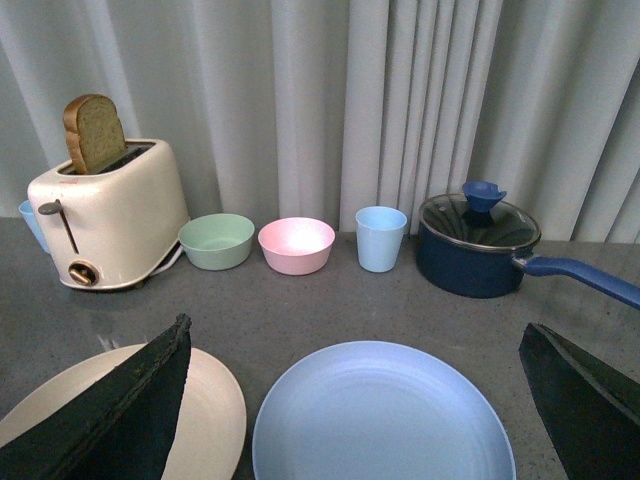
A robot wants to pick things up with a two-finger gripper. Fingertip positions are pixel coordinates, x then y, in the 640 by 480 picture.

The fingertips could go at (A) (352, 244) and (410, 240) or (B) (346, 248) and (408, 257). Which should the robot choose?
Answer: A

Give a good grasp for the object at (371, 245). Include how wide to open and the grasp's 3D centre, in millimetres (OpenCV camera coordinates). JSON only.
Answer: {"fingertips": [[353, 243], [407, 241]], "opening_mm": 78, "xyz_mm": [86, -3, 570]}

